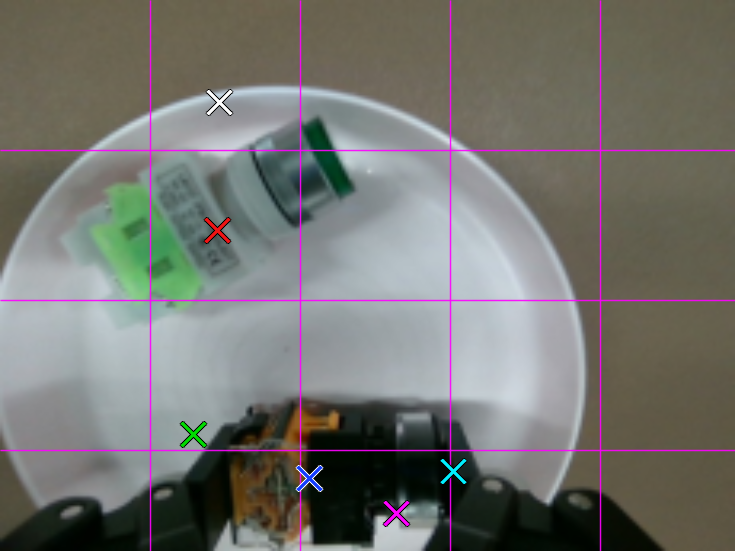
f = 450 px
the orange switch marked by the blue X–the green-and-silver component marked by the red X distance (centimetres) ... 7.3
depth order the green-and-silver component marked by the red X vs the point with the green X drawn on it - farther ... point with the green X drawn on it
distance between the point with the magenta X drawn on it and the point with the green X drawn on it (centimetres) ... 7.9
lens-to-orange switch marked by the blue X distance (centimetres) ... 12.5
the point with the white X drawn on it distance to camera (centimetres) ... 12.1
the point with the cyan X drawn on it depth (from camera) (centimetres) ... 12.4
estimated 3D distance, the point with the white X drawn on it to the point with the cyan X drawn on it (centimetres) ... 12.1
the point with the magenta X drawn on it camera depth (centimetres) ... 12.9
